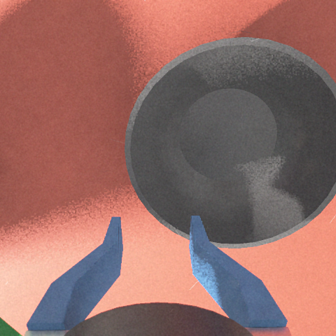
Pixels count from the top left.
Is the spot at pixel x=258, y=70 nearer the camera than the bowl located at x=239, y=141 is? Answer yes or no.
yes
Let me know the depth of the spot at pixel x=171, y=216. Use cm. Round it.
17
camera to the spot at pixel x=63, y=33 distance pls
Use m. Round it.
0.17
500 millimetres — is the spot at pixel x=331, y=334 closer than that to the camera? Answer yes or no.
yes
